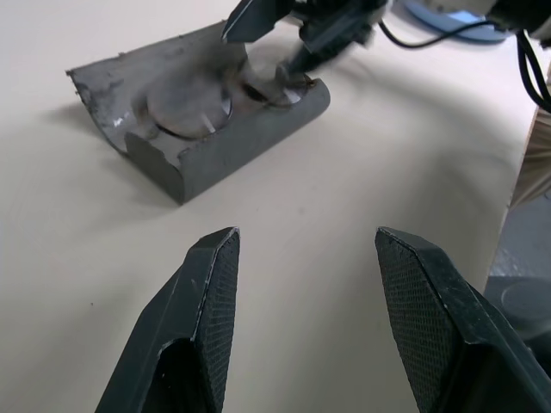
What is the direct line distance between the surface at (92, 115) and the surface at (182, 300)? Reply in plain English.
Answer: About 198 mm, straight-line.
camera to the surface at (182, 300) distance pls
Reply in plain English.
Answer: I'd say 66 mm.
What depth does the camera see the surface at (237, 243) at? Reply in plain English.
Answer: The surface at (237, 243) sits about 109 mm away.
